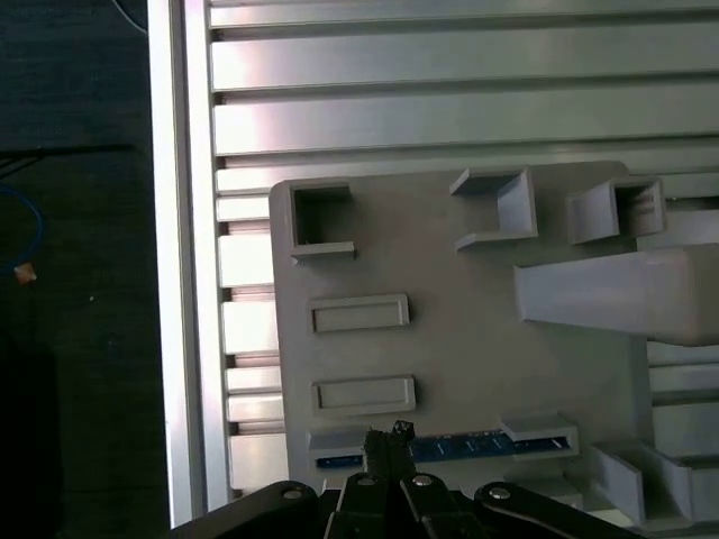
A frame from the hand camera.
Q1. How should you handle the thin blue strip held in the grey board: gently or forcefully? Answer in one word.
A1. Gently

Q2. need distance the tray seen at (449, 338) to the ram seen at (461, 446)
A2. 2.3 in

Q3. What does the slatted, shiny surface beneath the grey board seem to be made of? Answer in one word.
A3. Metal

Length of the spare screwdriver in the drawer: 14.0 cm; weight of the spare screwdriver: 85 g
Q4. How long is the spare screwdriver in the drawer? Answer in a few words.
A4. 14.0 cm

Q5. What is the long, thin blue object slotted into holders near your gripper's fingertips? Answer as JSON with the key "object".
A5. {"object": "RAM module"}

